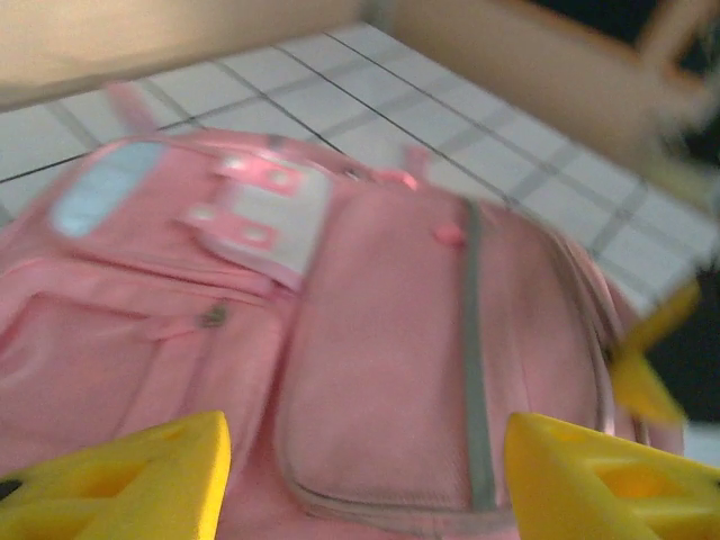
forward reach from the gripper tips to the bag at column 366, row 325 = 5 inches.
